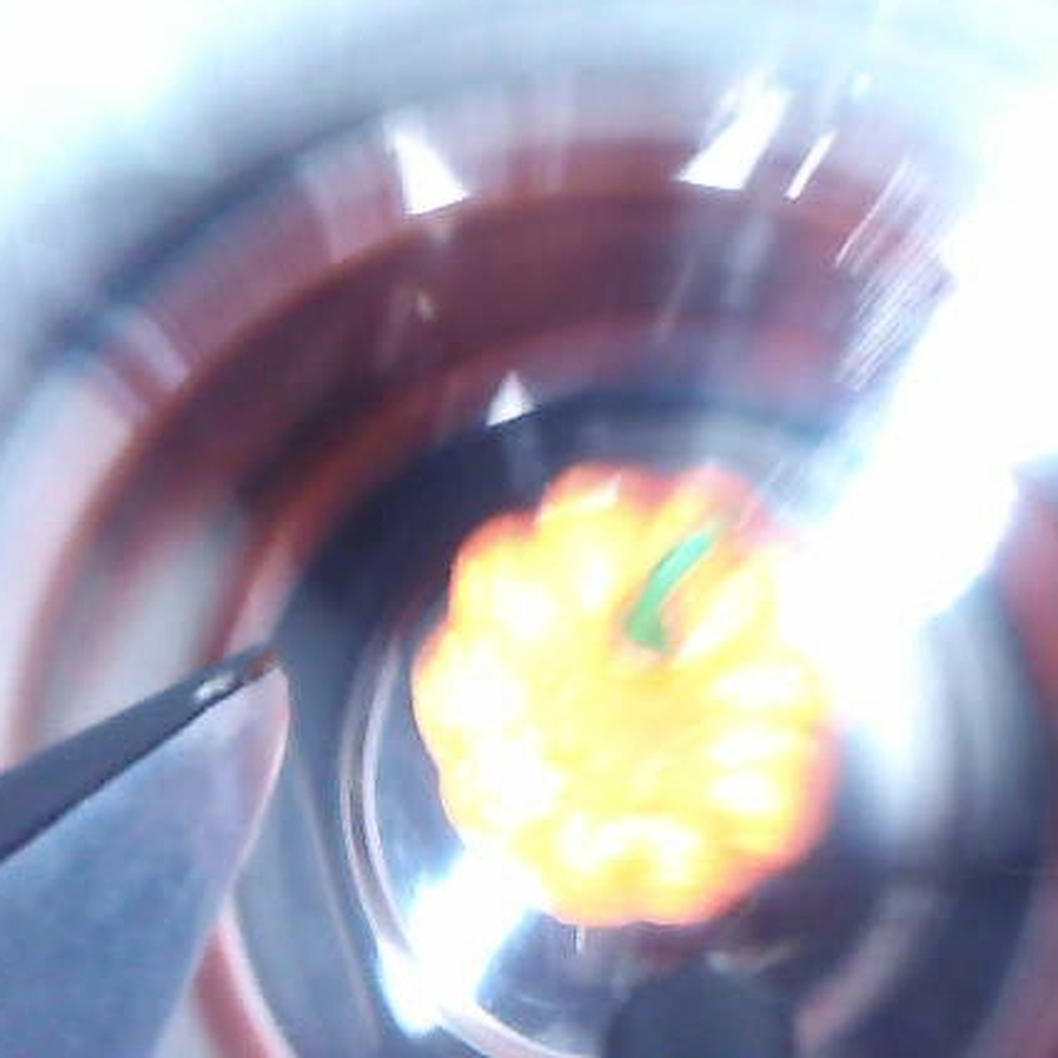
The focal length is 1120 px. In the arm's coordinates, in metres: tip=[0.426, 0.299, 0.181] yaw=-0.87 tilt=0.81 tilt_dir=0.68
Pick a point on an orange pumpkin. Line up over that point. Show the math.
Orange pumpkin: pixel (619, 709)
Going straight down, the gripper lands at: (667, 764)
Error right in the picture ≈ -0.008 m
Error up in the picture ≈ 0.009 m
Picture right, in the arm's axes = (cos(yaw), sin(yaw)) = (cos(-0.87), sin(-0.87)) = (0.645, -0.764)
Picture up, in the arm's axes = (-sin(yaw), cos(yaw)) = (0.764, 0.645)
Move = error right · picture right + error up · picture up = -0.008 · (0.645, -0.764) + 0.009 · (0.764, 0.645) = (0.002, 0.012) m
Goal = tip + move = (0.426, 0.299) + (0.002, 0.012) = (0.428, 0.311) m
Distance to move = √(0.002² + 0.012²) = 0.012 m
Already lined up (within 0.02 m)? 0.012 < 0.02, so yes
